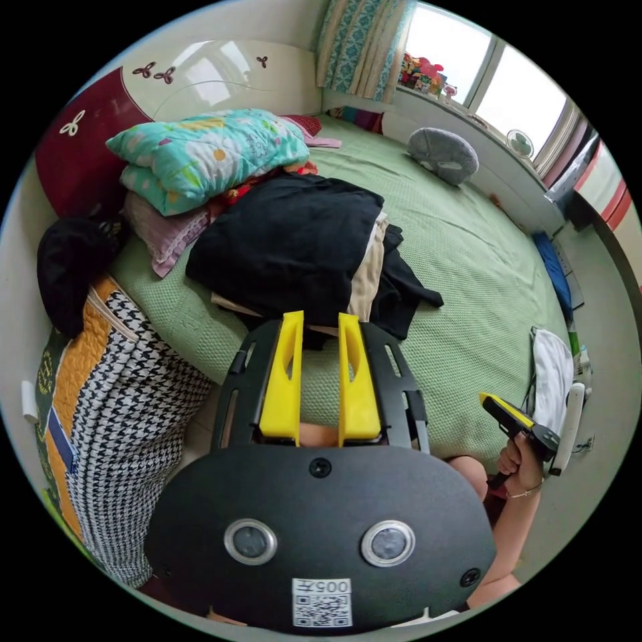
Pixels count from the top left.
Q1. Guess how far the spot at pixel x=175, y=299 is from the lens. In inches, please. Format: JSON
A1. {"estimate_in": 12.7}

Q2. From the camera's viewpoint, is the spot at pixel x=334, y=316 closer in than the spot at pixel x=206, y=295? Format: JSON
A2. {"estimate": true}

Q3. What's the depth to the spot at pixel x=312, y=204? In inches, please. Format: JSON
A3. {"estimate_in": 13.4}

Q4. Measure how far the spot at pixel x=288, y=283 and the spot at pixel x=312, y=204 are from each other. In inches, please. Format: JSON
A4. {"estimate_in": 7.5}

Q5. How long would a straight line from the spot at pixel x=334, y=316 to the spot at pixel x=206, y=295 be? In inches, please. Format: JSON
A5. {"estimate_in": 10.4}

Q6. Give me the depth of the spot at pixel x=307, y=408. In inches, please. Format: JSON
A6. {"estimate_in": 12.7}

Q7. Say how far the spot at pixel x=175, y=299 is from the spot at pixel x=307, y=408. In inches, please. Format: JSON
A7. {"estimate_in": 13.9}

